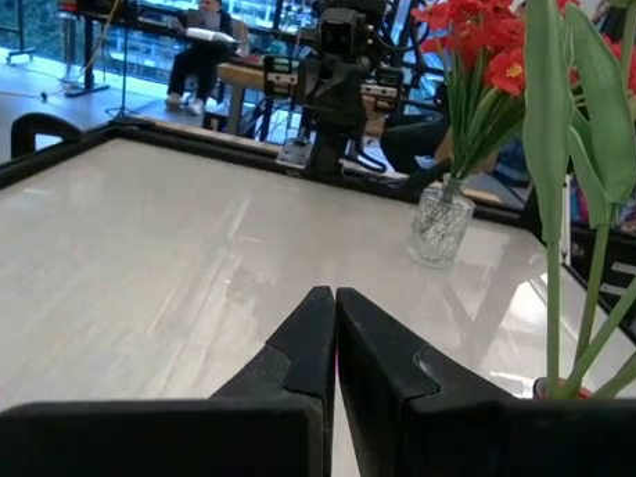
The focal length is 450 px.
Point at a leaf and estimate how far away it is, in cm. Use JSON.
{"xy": [613, 150], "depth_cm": 20.1}
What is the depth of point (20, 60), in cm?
423.9
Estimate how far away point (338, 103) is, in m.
0.56
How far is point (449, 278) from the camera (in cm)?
53.0
